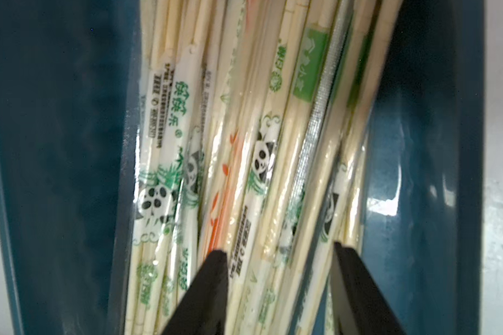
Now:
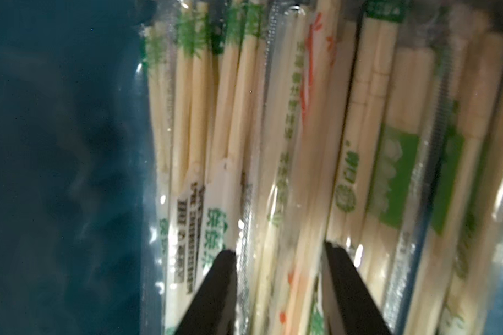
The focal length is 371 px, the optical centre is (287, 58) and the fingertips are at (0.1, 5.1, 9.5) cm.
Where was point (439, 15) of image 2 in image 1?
out of view
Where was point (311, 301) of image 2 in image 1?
[247, 161]
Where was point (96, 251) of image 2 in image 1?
[91, 115]
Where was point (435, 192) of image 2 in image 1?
[336, 77]
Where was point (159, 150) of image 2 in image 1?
[144, 42]
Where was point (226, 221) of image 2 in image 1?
[188, 91]
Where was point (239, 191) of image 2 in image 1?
[200, 73]
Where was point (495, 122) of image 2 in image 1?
[375, 23]
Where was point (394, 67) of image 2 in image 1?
out of view
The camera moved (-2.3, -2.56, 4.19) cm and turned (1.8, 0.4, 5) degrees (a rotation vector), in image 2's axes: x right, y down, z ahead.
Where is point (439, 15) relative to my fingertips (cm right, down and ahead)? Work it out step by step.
Same point in image 1: out of view, so can't triangulate
Depth ≈ 9.8 cm
Right of the camera = (x − centre x) × depth / focal length = (439 − 287) × 9.8 / 371 = 4.0 cm
Down from the camera = (y − centre y) × depth / focal length = (15 − 58) × 9.8 / 371 = -1.1 cm
Offset = (right, down, depth) − fingertips = (4.0, -1.1, 9.8) − (0.1, 5.1, 9.5) = (3.9, -6.2, 0.3) cm
If I closed now, would that point be between the fingertips? no
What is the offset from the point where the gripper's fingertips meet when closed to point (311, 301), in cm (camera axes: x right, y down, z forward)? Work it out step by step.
Same point in image 1: (247, 161)
Lens distortion: small
Without the rotation = (247, 161) rotated by (-1.8, -0.4, -5) degrees = (254, 177)
Parallax in y = 177 − 301 = -124 px
Pixels from centre = 177 − 58 = 119 px
Depth = (focal length × move down − pixels from centre × move ahead) / parallax = (371 × (-2.56) − 119 × 4.19) / (-124) = (-949.76 − 498.61) / (-124) = -1448.37 / (-124) = 11.7 cm
Right of the camera ≈ 0.8 cm
Down from the camera ≈ 7.2 cm
Offset = (right, down, depth) − fingertips = (0.8, 7.2, 11.7) − (0.1, 5.1, 9.5) = (0.7, 2.1, 2.2) cm
If I closed now, would that point be between the fingertips? no
